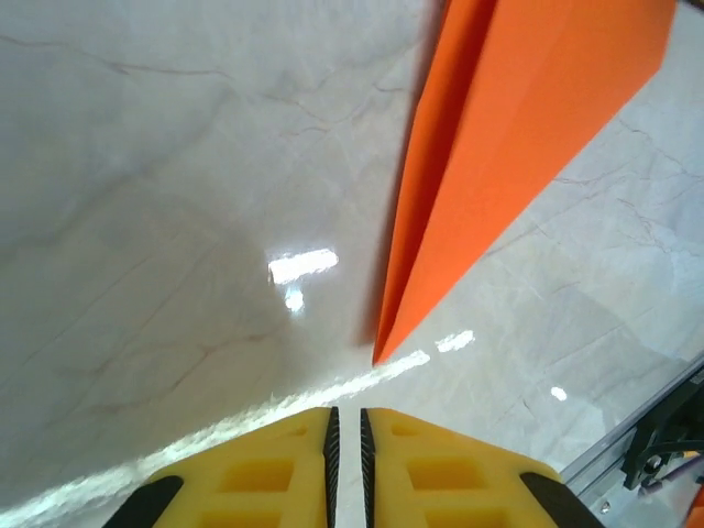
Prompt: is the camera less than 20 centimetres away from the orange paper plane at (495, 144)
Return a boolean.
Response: True

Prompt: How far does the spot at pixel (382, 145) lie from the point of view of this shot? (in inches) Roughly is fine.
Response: Around 4 inches

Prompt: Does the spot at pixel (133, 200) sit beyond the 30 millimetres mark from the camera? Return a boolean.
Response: True

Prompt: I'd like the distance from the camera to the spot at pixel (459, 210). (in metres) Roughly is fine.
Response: Around 0.11 metres

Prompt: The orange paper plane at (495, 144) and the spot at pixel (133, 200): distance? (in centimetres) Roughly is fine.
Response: Around 8 centimetres

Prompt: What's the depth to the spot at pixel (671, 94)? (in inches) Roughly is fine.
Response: Around 6 inches

